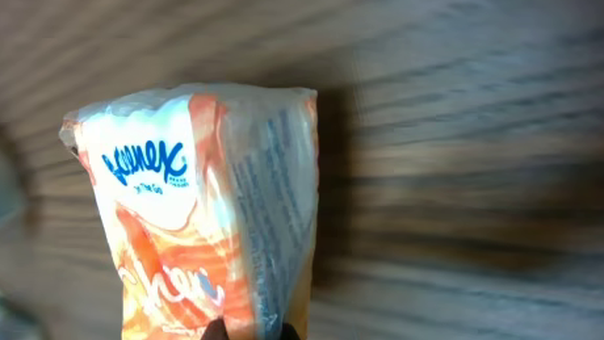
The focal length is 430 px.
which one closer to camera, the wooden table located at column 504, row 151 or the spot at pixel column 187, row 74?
I'd say the wooden table located at column 504, row 151.

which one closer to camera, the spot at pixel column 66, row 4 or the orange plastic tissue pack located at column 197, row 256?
I'd say the orange plastic tissue pack located at column 197, row 256.

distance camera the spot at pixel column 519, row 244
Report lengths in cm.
Its depth is about 8.7 centimetres.

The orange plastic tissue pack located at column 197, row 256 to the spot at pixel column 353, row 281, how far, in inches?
Straight line: 1.8 inches.

